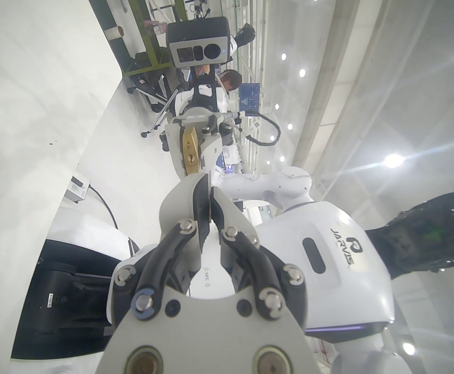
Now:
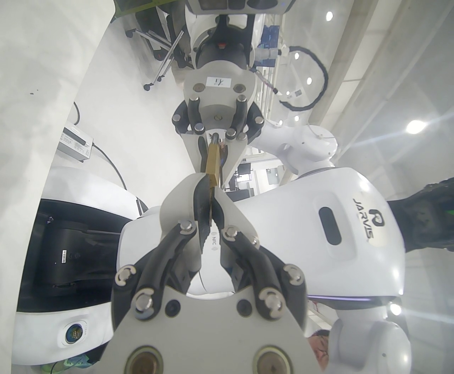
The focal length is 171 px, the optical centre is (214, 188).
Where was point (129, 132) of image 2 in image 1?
[125, 174]
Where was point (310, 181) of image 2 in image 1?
[292, 214]
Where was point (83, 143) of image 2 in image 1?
[80, 185]
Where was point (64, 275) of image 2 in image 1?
[48, 321]
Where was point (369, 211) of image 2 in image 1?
[347, 239]
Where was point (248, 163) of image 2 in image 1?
[240, 202]
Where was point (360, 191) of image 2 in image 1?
[337, 222]
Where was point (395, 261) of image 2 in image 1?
[380, 286]
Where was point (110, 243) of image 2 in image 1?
[99, 287]
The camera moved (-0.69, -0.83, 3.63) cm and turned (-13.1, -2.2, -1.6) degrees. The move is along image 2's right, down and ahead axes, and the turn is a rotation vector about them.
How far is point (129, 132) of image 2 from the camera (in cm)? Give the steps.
In image 1: (125, 174)
Lens distortion: small
Corrected for the turn = (125, 174) rotated by (13.1, 2.2, 1.6) degrees = (130, 131)
Disparity in x = 130 - 129 = 1 px, too small to triangulate
Estimated depth ≈ 143.0 cm
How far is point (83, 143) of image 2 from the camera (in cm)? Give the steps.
In image 1: (80, 185)
Lens distortion: too large to triangulate
Estimated depth ≈ 88.1 cm
